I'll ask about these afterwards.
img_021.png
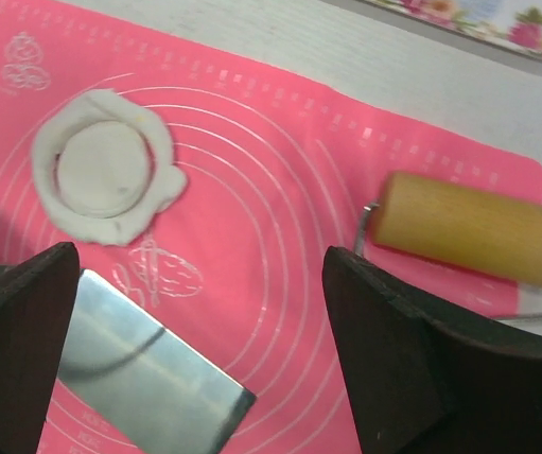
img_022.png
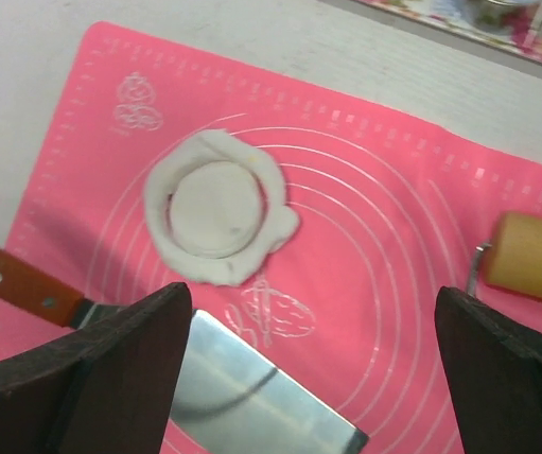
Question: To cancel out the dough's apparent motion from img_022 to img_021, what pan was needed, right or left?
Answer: Left

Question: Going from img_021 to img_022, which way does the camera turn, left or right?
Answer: Left

